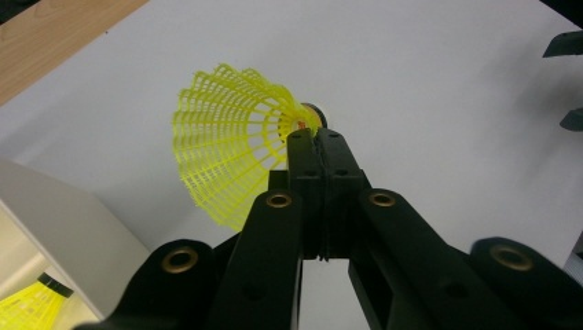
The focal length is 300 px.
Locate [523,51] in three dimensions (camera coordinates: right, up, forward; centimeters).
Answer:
(27.8, 13.6, 35.5)

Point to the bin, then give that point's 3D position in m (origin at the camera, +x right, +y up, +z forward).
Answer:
[65,228], at (-0.114, -0.032, 0.149)

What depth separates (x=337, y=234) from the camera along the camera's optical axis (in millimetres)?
89

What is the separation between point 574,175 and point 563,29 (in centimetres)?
18.8

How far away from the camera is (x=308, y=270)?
264mm

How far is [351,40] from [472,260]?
1.051 feet

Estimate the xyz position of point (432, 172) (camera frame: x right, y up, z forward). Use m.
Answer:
(0.143, -0.008, 0.303)

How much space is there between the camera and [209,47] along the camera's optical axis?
316 mm

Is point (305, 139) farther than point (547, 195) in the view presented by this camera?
No

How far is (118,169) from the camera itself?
272 mm

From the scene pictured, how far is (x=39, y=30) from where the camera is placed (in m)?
0.323

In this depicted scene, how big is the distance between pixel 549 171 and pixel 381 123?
188mm

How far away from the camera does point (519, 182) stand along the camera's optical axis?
30.9 centimetres

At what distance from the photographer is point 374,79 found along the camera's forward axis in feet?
1.069

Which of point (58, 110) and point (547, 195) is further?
point (547, 195)

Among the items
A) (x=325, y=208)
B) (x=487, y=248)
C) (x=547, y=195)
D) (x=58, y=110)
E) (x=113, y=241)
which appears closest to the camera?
(x=487, y=248)

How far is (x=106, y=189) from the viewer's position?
0.266 m

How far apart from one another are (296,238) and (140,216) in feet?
0.789
